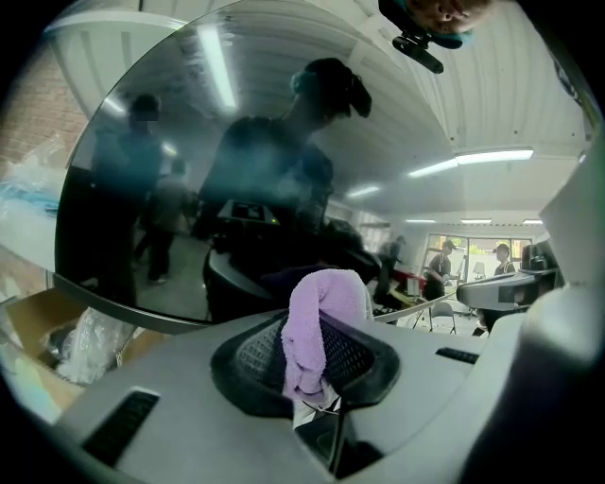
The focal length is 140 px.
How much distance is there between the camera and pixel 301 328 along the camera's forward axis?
8.3 cm

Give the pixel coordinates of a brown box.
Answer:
[37, 321]

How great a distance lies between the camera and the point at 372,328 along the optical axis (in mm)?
70

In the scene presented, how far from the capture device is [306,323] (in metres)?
0.09
